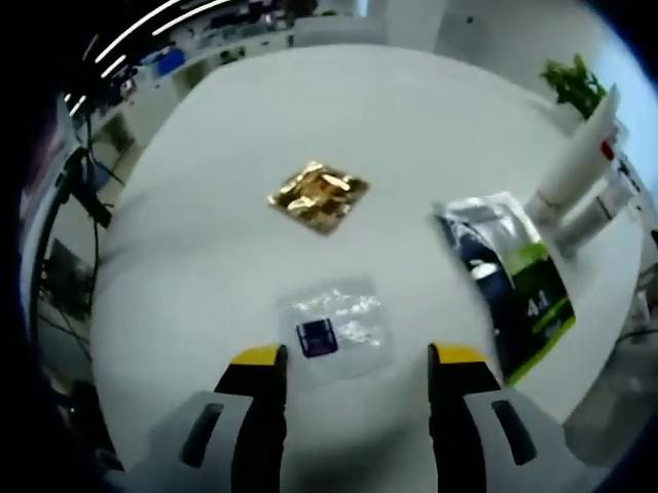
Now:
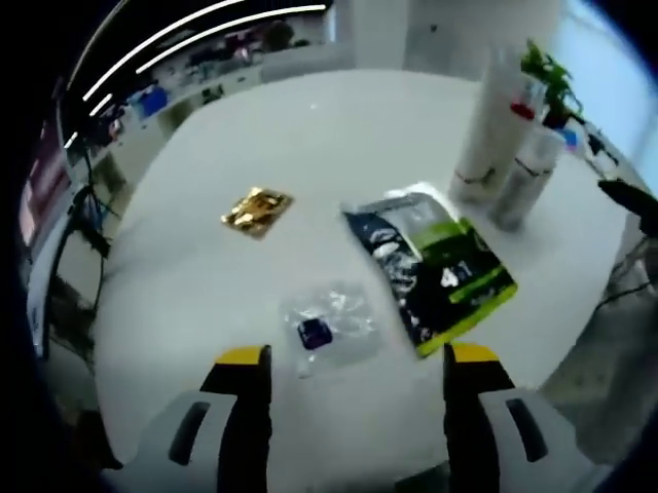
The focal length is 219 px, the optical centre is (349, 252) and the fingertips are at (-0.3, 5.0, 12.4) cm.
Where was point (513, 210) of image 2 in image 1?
[579, 242]
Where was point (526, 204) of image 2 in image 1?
[587, 239]
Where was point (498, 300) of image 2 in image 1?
[561, 331]
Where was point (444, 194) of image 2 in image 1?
[523, 211]
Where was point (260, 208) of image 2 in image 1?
[323, 191]
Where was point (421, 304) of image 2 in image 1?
[510, 333]
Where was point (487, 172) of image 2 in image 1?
[564, 198]
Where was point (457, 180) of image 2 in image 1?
[538, 200]
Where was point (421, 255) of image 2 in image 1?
[513, 280]
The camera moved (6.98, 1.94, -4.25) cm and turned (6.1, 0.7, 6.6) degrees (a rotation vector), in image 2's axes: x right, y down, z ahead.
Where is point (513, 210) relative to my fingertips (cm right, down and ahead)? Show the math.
In image 1: (579, 242)
Lens distortion: too large to triangulate
Estimated depth: about 17.2 cm
Right of the camera: about 16.5 cm
Down from the camera: about -4.3 cm
From the fingertips = (right, down, depth) - fingertips = (16.5, -4.3, 17.2) - (-0.3, 5.0, 12.4) = (16.8, -9.3, 4.8) cm
Between the fingers? no
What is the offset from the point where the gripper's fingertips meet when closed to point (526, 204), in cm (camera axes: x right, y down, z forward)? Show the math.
In image 1: (587, 239)
Lens distortion: too large to triangulate
Estimated depth: about 17.3 cm
Right of the camera: about 19.0 cm
Down from the camera: about -5.2 cm
From the fingertips = (right, down, depth) - fingertips = (19.0, -5.2, 17.3) - (-0.3, 5.0, 12.4) = (19.3, -10.2, 4.9) cm
Between the fingers? no
